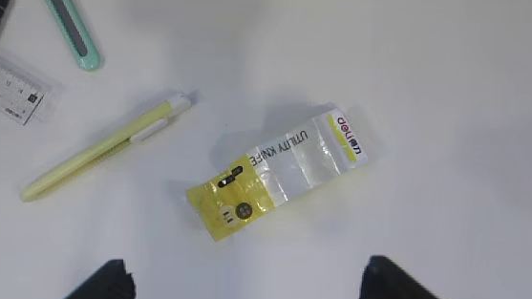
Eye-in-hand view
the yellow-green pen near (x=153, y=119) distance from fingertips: 8.2 inches.
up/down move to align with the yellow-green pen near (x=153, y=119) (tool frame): 0.9 inches down.
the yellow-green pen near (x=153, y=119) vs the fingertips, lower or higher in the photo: Higher.
